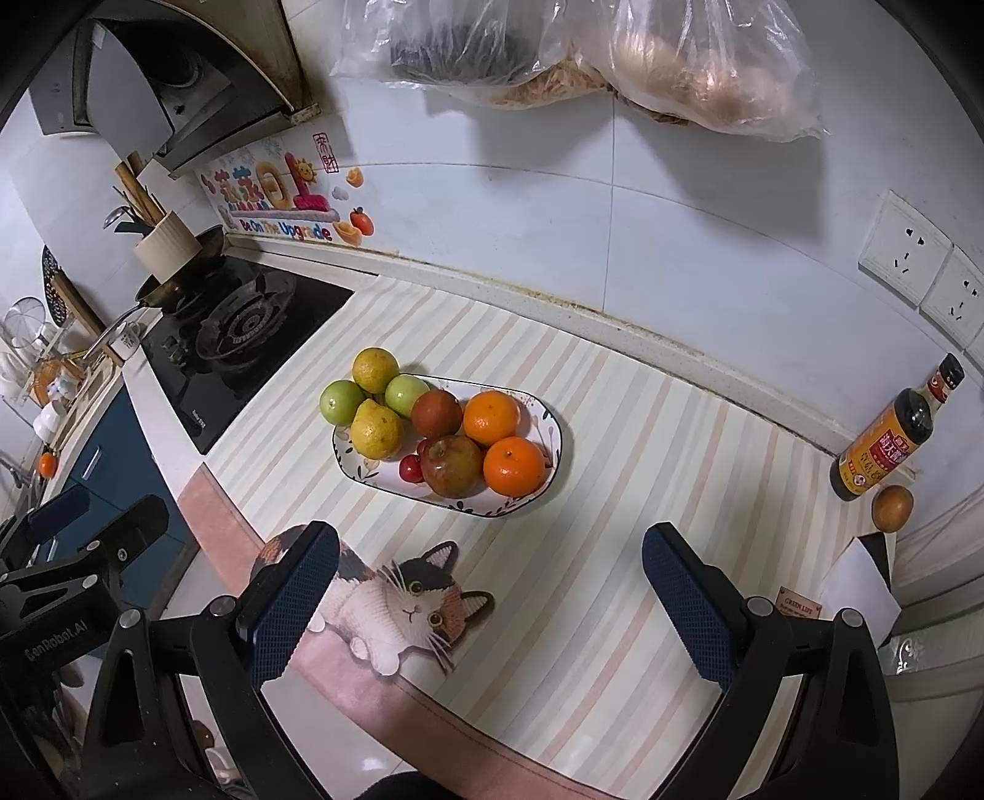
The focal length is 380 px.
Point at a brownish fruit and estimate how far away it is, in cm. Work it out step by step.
Location: (452, 460)
Opposite edges: (451, 436), (451, 498)
Size in the image = 498 - 436 = 62 px
Actual size: about 6.2 cm
Distance = focal length * actual size / size in the image = 380 * 6.2 / 62 = 38.0 cm
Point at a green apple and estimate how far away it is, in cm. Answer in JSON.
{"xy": [343, 398], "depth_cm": 40.8}
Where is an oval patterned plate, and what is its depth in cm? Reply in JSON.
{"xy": [538, 426], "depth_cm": 42.4}
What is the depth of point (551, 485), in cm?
40.0
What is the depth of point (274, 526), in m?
0.41
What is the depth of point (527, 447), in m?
0.37
